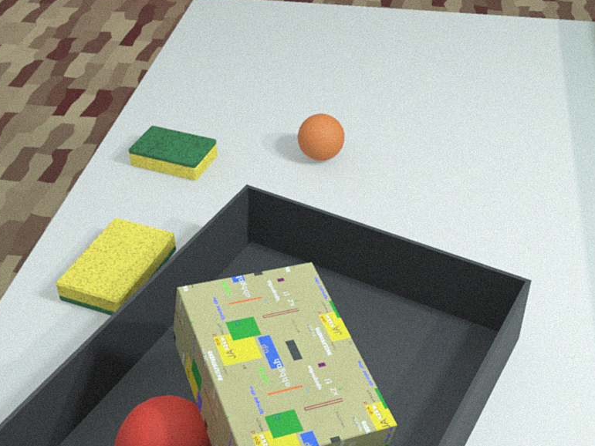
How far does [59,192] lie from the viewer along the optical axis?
232.6cm

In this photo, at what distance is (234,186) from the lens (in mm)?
1006

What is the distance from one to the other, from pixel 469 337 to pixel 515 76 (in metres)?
0.521

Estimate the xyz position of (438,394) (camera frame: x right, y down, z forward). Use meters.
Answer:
(0.124, 0.151, 0.756)

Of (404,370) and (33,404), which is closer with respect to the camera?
(33,404)

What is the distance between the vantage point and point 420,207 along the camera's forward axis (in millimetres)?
969

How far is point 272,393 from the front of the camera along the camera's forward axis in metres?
0.610

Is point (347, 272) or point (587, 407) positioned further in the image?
point (347, 272)

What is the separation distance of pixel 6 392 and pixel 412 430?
1.184 feet

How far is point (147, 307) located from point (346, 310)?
19.4 centimetres

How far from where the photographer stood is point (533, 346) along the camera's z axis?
2.634 feet

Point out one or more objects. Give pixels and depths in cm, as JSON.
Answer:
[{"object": "sponge", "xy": [116, 265], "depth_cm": 86.2}, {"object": "ball", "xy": [321, 136], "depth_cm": 100.4}]

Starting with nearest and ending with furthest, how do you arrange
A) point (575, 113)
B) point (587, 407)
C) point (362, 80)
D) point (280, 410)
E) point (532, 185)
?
point (280, 410)
point (587, 407)
point (532, 185)
point (575, 113)
point (362, 80)

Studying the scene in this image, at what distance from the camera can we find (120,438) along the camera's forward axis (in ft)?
2.118

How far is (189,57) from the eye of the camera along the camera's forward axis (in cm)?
125.4

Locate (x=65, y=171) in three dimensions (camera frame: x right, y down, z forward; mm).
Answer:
(-650, -144, 2402)

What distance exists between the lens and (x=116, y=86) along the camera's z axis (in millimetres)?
2767

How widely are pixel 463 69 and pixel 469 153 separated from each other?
21.4cm
